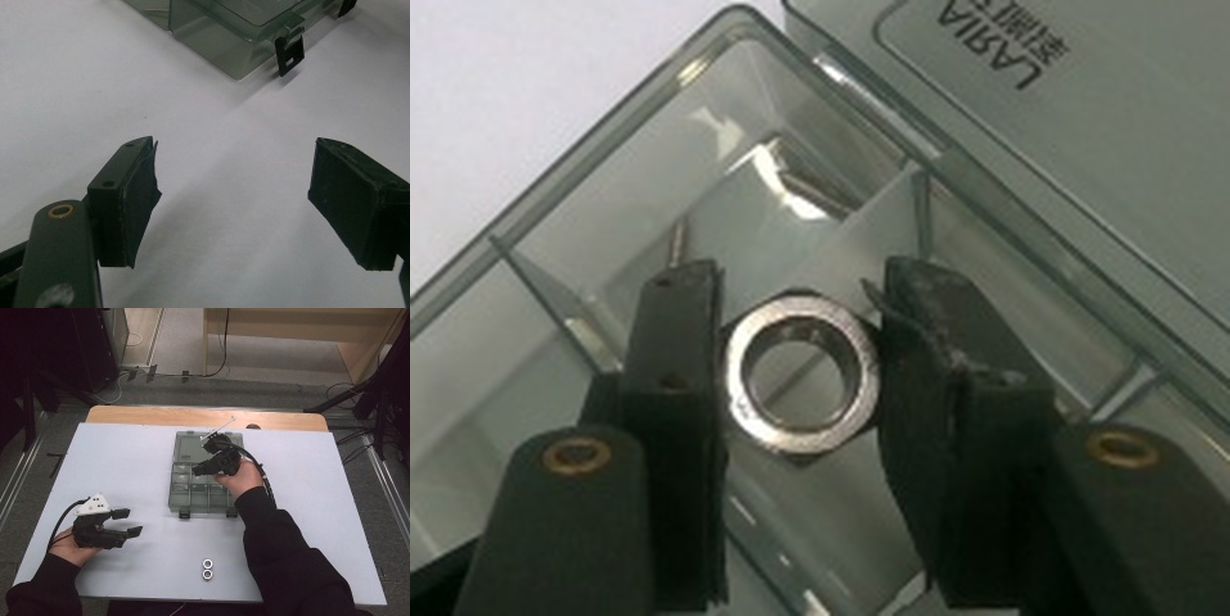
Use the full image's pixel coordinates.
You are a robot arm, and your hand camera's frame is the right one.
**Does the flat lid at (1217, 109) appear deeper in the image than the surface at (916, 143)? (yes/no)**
Yes

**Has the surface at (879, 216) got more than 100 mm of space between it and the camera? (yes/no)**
Yes

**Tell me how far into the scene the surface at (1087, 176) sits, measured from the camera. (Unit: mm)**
The depth is 158 mm.

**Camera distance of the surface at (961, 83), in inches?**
The depth is 6.5 in.

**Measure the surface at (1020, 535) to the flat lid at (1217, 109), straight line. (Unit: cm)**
approx 12.7 cm

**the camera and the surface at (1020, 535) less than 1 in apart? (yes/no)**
No

